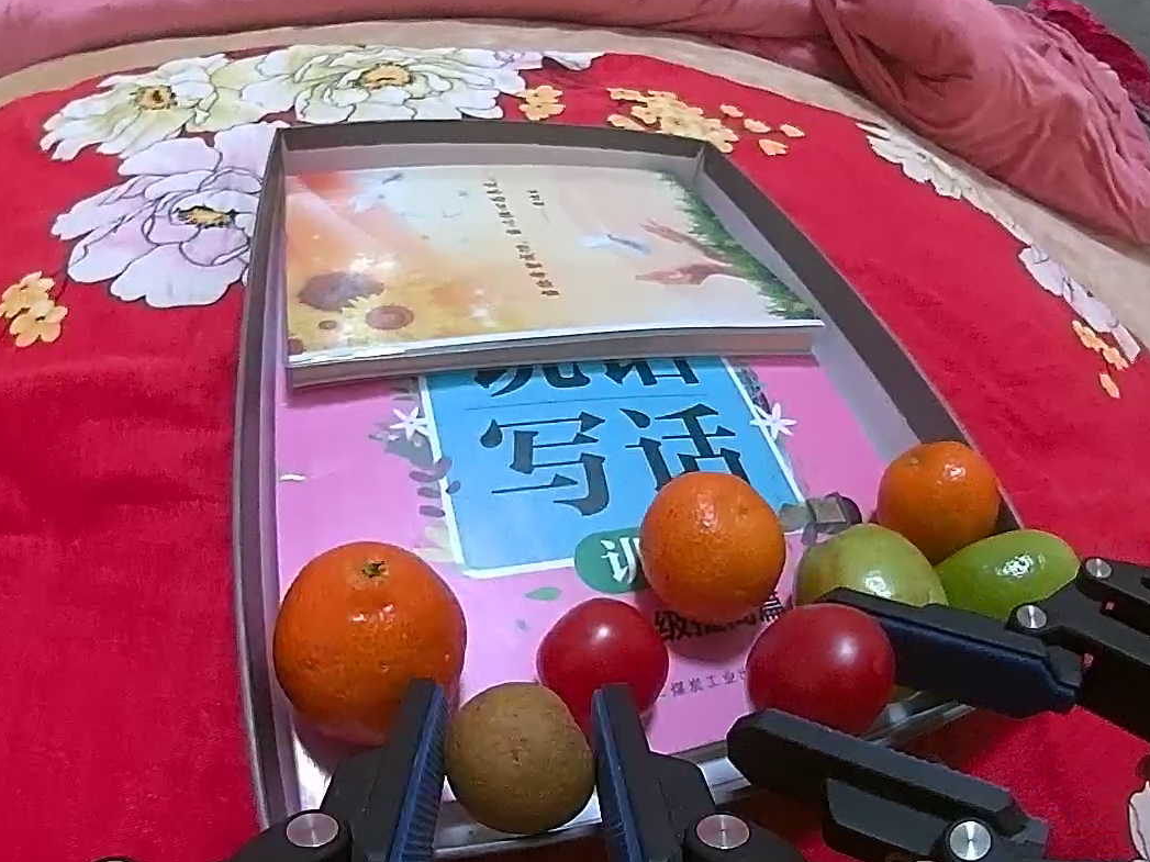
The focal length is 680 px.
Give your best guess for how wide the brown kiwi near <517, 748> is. 0.02 metres
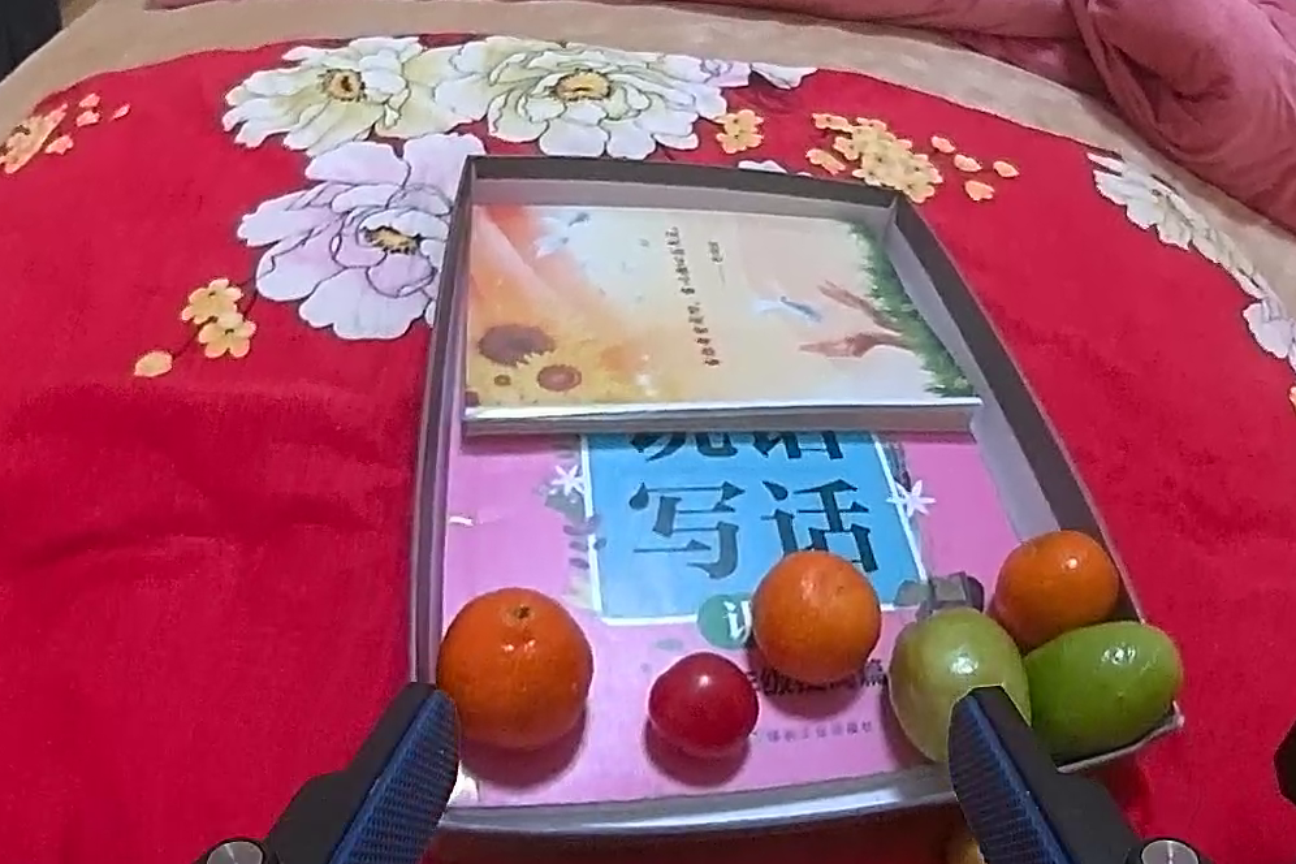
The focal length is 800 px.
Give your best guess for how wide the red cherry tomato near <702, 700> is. 0.03 metres
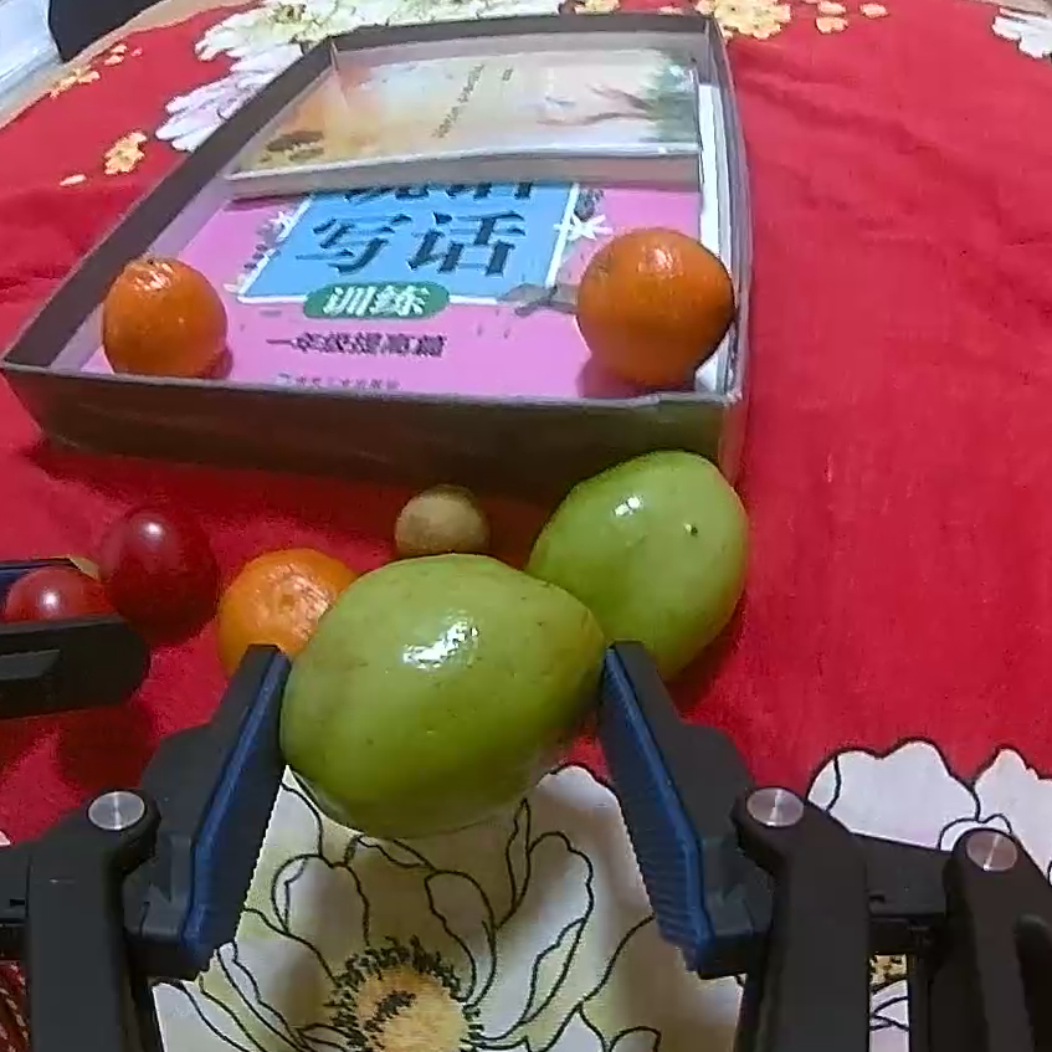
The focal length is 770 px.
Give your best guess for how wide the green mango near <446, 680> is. 0.04 metres
